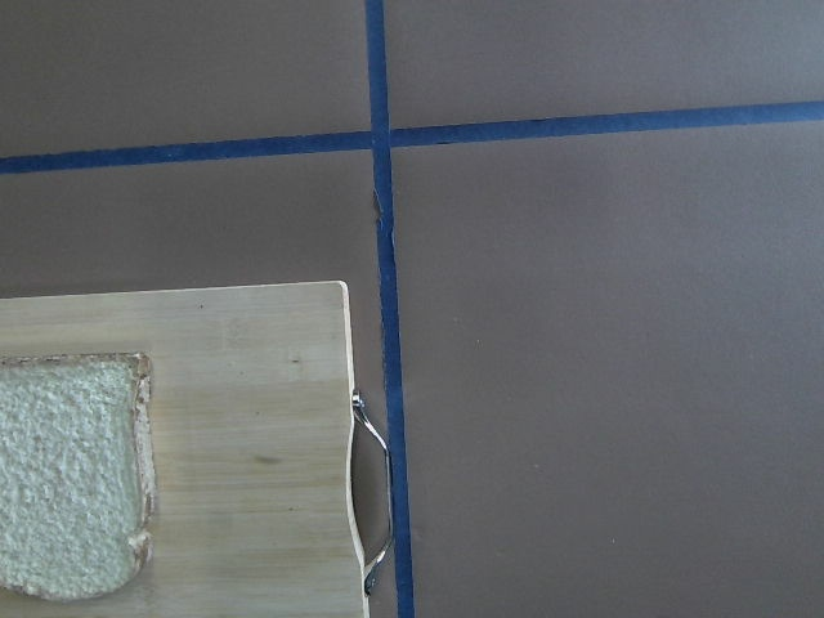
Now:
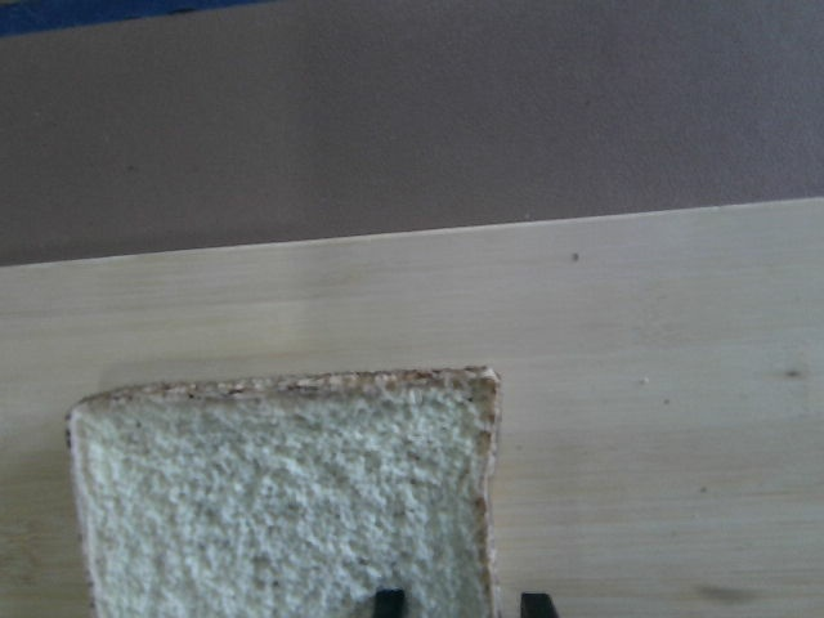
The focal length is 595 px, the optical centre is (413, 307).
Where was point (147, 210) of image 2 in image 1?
[5, 276]
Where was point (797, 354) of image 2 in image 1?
[298, 352]
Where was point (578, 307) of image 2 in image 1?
[203, 329]
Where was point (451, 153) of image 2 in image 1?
[155, 251]
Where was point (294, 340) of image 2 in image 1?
[72, 343]
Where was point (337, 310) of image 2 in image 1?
[93, 330]
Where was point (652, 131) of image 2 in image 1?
[249, 244]
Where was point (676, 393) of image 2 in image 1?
[245, 369]
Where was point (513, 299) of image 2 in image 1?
[173, 325]
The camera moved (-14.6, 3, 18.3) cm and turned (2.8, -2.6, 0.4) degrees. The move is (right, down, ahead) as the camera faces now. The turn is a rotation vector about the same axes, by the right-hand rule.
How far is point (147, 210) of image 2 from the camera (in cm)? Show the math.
Same point in image 1: (5, 276)
Lens distortion: small
Without the rotation = (5, 276) rotated by (-2.8, 2.6, -0.4) degrees = (44, 308)
Disparity in x = 44 - 147 = -103 px
Pixels from centre = 44 - 413 = -369 px
Depth = (focal length * move right - pixels from centre * move ahead) / disparity = (595 * (-14.6) - (-369) * 18.3) / (-103) = (-8687 - (-6752.7)) / (-103) = -1934.3 / (-103) = 18.8 cm
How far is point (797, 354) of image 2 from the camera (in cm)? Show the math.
Same point in image 1: (298, 352)
Lens distortion: small
Without the rotation = (298, 352) rotated by (-2.8, 2.6, -0.4) degrees = (326, 382)
Disparity in x = 326 - 797 = -471 px
Pixels from centre = 326 - 413 = -87 px
Depth = (focal length * move right - pixels from centre * move ahead) / disparity = (595 * (-14.6) - (-87) * 18.3) / (-471) = (-8687 - (-1592.1)) / (-471) = -7094.9 / (-471) = 15.1 cm
